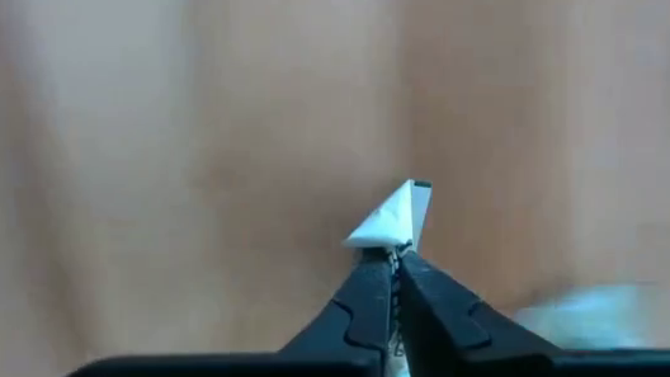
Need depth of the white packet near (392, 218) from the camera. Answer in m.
0.101 metres
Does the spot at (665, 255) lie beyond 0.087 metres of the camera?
Yep
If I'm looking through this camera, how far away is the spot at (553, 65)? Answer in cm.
10.1 centimetres
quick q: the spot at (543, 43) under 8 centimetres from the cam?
Nope
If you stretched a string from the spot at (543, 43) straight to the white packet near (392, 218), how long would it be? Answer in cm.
5.8 centimetres
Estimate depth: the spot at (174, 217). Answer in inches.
4.4 inches
